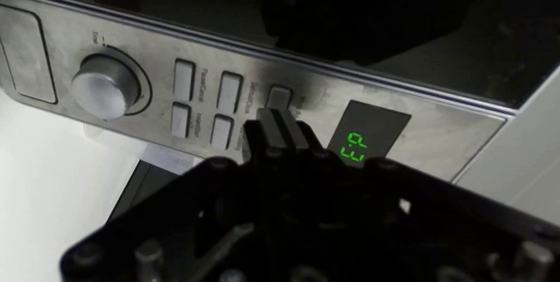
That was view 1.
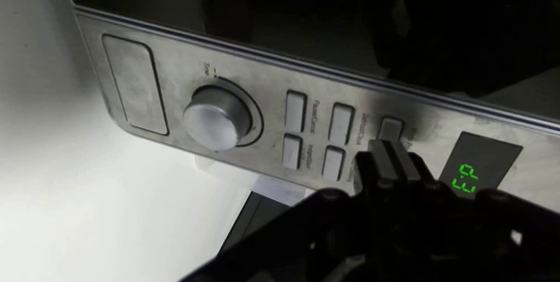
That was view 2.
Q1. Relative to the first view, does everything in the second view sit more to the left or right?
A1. Right

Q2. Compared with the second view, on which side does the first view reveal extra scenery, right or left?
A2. Right

